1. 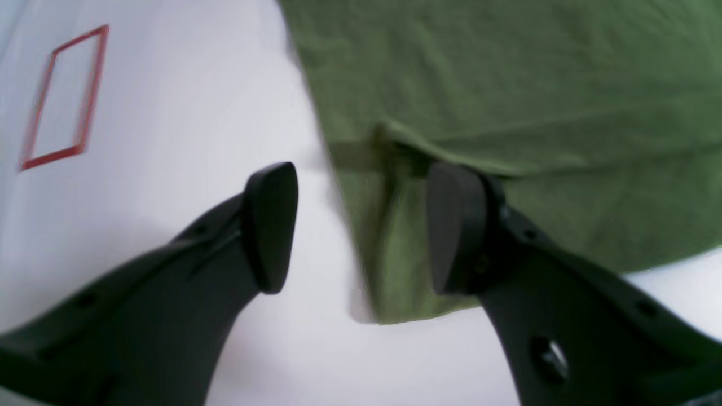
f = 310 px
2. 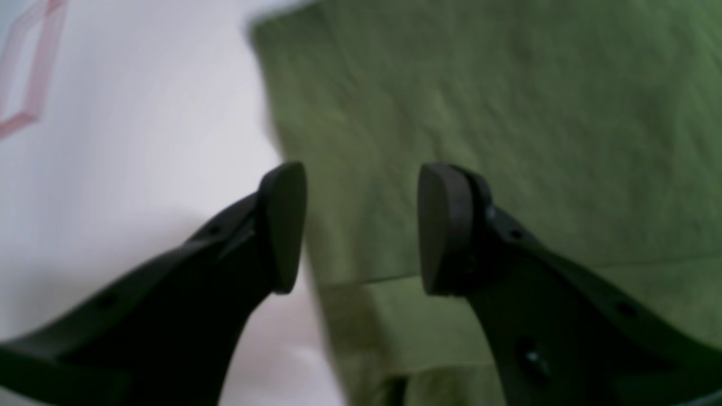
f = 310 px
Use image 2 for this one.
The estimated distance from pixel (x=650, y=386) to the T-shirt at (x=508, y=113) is 16.2 cm.
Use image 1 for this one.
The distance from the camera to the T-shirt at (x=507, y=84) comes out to 22.1 cm.
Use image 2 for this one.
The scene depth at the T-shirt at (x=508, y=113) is 17.8 cm.
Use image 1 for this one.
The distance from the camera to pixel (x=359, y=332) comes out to 19.5 cm.
